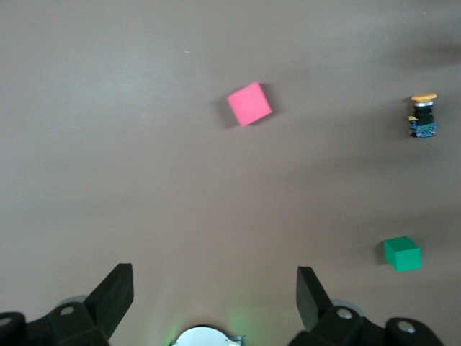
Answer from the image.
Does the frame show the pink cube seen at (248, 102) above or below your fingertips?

Above.

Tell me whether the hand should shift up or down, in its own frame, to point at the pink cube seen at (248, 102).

Up.

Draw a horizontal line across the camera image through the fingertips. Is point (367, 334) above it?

No.

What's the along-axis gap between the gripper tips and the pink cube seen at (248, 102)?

34.5 centimetres.

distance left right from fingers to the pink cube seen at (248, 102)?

3.8 centimetres to the right.

